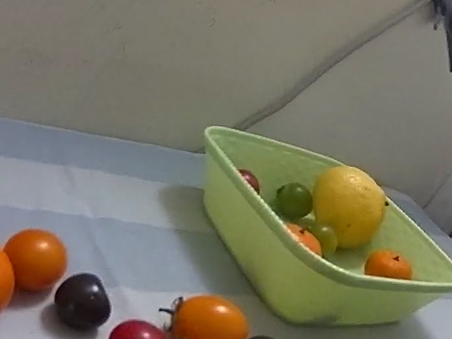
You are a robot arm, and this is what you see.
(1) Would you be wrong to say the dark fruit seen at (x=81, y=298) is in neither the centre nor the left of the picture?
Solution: Yes
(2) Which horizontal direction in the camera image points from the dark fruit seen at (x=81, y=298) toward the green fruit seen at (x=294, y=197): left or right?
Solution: Right
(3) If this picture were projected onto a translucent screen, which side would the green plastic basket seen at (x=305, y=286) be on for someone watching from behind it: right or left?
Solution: Left
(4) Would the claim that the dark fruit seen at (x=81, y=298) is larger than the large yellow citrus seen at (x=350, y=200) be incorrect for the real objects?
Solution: Yes
